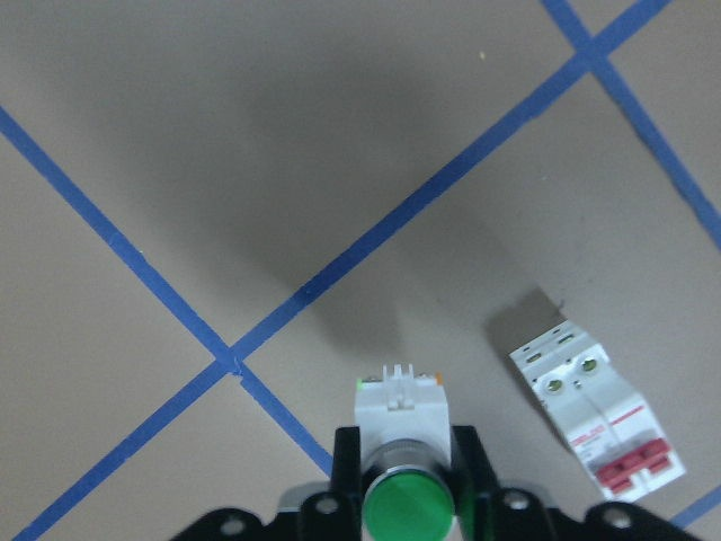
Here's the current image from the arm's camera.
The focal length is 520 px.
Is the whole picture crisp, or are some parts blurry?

The picture is somewhat soft, and the gripper at the bottom edge looks blurry.

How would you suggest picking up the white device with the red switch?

Grip it by the sides of its white body and avoid pressing on the red switch.

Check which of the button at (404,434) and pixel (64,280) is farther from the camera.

pixel (64,280)

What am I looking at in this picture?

A dark gripper holds a part with a round green front above a pale surface marked with crossing blue lines, while a white device with a red switch lies nearby.

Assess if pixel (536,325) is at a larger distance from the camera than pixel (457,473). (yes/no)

Yes.

